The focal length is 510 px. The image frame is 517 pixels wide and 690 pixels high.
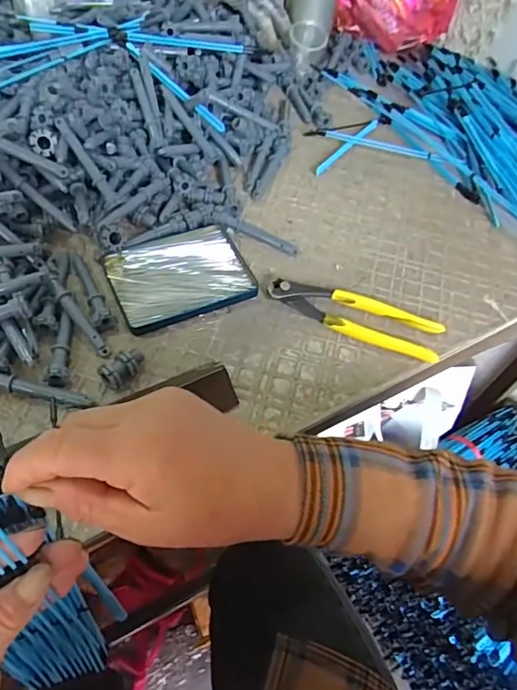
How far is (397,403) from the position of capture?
820mm

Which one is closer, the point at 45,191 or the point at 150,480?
the point at 150,480

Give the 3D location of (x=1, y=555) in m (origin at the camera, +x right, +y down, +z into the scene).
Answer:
(-0.130, 0.106, 0.255)

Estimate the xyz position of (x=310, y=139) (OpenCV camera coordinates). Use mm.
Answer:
(64, -256, 645)

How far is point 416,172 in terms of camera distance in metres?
0.63

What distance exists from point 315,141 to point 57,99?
0.983ft

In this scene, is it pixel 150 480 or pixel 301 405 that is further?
pixel 301 405

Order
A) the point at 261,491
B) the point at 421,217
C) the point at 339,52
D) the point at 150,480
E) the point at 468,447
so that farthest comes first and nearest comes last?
the point at 468,447 → the point at 339,52 → the point at 421,217 → the point at 261,491 → the point at 150,480

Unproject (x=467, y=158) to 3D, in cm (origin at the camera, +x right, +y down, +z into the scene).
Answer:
(25.0, -22.3, 61.8)

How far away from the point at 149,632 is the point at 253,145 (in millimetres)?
882

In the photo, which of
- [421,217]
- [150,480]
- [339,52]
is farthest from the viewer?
[339,52]

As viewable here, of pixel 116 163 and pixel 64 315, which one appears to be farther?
pixel 116 163

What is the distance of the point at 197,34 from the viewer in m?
0.62

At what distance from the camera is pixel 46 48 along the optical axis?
22.62 inches

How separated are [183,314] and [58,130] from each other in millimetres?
215

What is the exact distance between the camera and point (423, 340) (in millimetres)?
482

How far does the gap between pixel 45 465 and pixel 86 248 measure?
34.2 centimetres

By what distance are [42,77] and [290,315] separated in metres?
0.35

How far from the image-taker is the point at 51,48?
0.57 metres

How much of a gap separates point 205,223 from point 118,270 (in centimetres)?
10.2

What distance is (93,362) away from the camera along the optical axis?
0.44 m

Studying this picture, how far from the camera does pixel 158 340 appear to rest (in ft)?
1.49

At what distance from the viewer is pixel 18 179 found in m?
0.48
